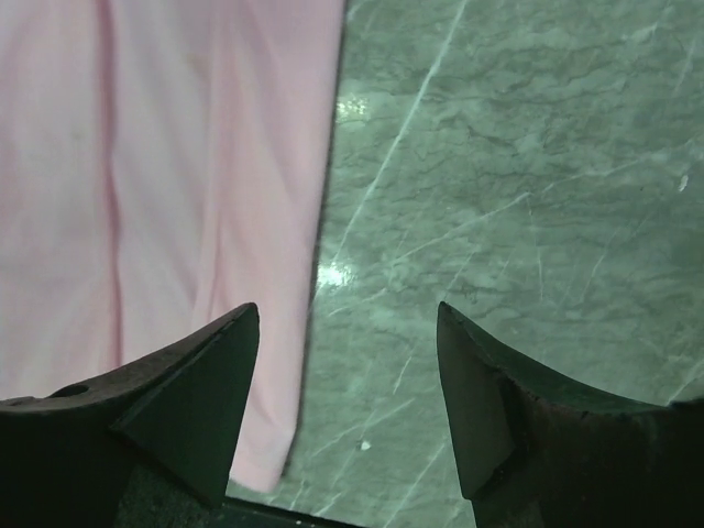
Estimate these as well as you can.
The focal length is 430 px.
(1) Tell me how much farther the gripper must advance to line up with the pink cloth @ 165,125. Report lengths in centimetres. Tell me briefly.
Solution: Looking down the gripper's axis, the fingertips are behind the pink cloth @ 165,125 by 17.2 centimetres.
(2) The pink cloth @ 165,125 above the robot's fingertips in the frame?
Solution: Yes.
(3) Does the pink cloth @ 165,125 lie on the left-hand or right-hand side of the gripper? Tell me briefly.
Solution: With respect to the fingers, the pink cloth @ 165,125 is located on the left.
